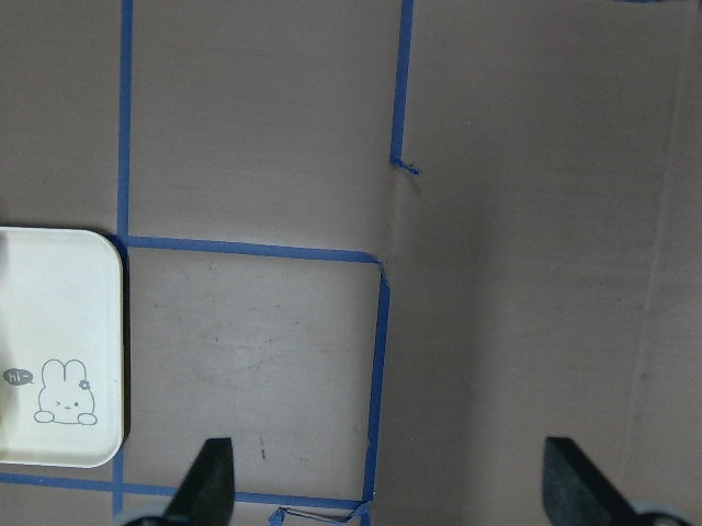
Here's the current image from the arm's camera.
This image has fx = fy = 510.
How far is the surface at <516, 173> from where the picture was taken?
45.0 cm from the camera.
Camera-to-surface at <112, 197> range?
About 45.7 cm from the camera.
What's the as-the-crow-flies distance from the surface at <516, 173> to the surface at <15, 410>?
About 51.4 cm, straight-line.
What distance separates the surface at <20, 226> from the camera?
About 46.2 cm from the camera.
